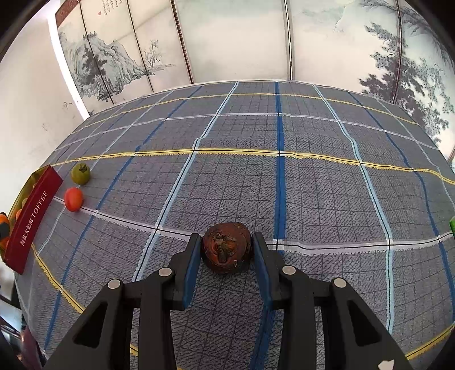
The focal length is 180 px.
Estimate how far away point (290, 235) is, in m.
0.126
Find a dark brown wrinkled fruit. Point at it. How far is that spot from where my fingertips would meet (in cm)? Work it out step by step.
Where the fingertips would meet: at (227, 242), depth ≈ 12.9 cm
Dark brown wrinkled fruit: at (227, 248), depth ≈ 10.2 cm
Forward = object depth - fingertip depth = 10.2 - 12.9 = -2.7 cm
Right of the fingertips ≈ -0.1 cm
Down from the fingertips ≈ -0.4 cm
Total distance = √(forward² + right² + down²) = √((-2.7)² + (-0.1)² + (-0.4)²) = 2.7 cm
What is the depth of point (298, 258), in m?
0.113
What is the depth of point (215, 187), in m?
0.171
